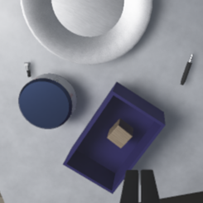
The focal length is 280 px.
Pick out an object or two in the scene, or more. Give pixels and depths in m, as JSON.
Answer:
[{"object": "tray", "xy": [104, 153], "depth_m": 0.496}, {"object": "plug", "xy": [186, 70], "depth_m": 0.414}, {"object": "bolt", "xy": [27, 69], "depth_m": 0.458}, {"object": "can", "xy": [47, 101], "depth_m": 0.442}, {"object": "block", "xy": [120, 132], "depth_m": 0.444}]

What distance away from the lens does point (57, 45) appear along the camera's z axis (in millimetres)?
429

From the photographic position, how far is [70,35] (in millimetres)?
427

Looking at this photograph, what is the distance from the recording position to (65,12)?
0.418m

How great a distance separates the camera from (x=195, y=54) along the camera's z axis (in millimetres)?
410

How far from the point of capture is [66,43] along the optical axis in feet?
1.405

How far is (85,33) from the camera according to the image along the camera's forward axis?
42.4cm
